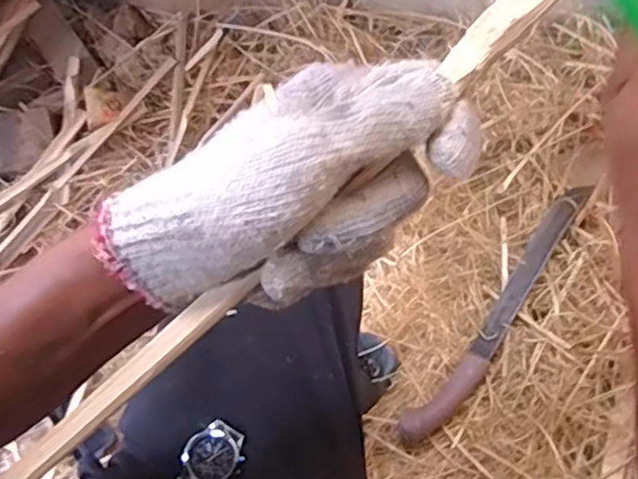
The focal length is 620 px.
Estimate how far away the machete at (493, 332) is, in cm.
80.5
